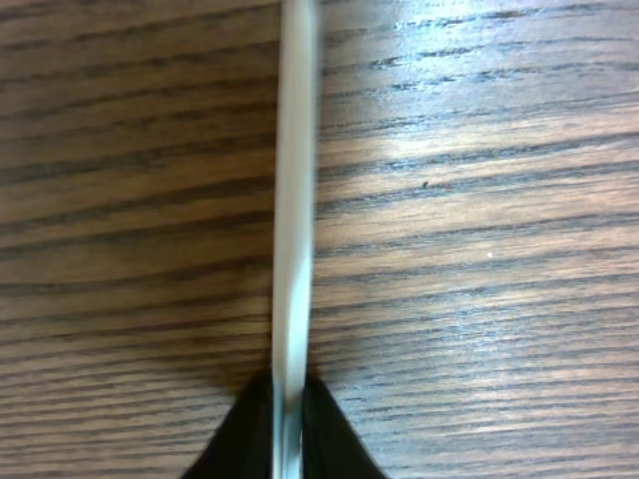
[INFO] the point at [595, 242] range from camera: 3.3 inches.
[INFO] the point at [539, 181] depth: 3.1 inches.
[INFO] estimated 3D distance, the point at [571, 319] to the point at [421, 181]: 1.7 inches.
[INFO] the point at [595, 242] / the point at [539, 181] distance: 0.7 inches.
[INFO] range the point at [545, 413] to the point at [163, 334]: 3.4 inches.
